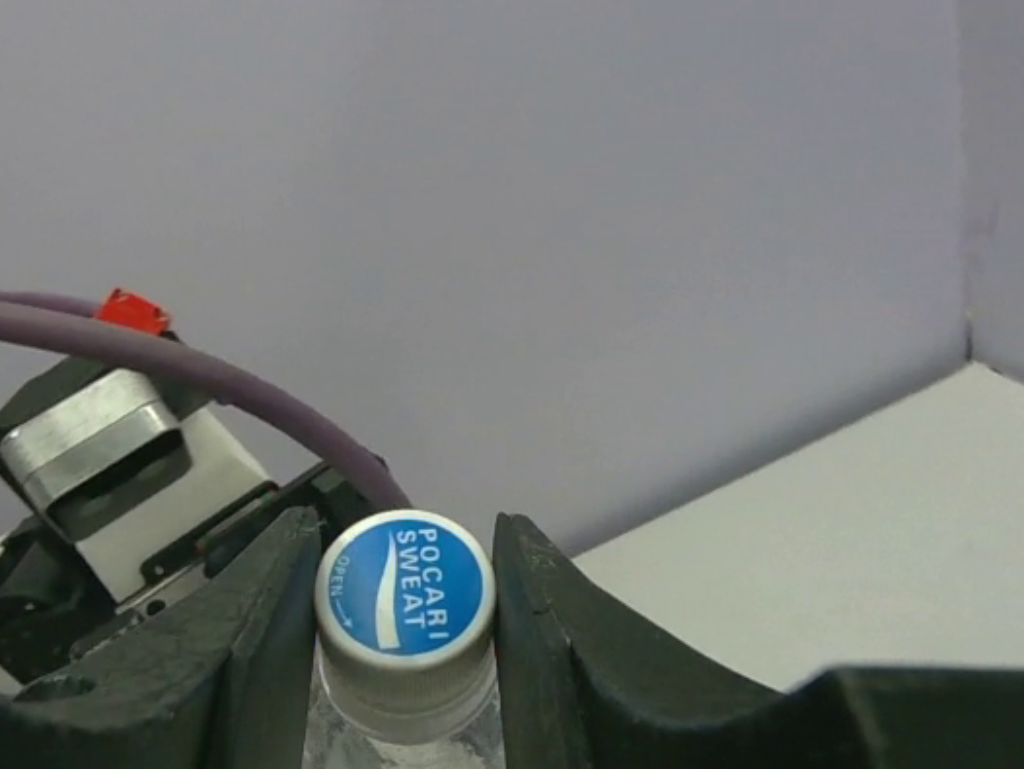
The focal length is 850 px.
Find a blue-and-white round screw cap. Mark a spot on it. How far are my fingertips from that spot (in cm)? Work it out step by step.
Where the fingertips would meet: pixel (404, 527), depth ≈ 14.9 cm
Blue-and-white round screw cap: pixel (407, 585), depth ≈ 13.1 cm
Forward = object depth − fingertip depth = 13.1 − 14.9 = -1.8 cm
Right of the fingertips ≈ 0.1 cm
Down from the fingertips ≈ 0.7 cm
Distance = √(forward² + right² + down²) = √((-1.8)² + 0.1² + 0.7²) = 1.9 cm
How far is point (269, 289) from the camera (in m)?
0.647
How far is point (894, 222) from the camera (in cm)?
77.6
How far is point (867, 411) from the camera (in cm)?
86.5
